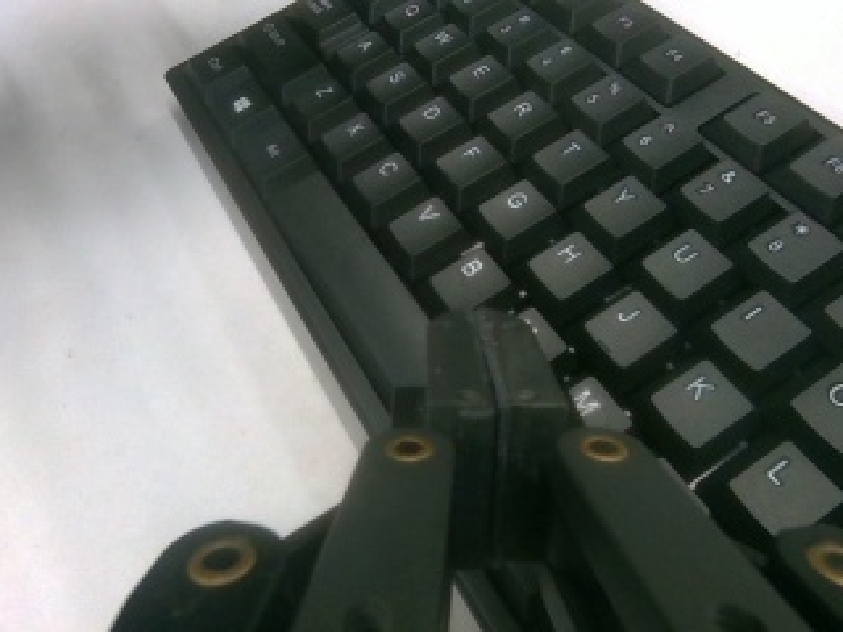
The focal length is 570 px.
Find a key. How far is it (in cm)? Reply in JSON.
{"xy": [572, 280], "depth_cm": 11.9}
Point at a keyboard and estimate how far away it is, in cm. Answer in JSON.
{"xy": [522, 159], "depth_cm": 14.1}
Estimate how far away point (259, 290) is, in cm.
15.5
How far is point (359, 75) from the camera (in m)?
0.164
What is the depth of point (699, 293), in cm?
11.4
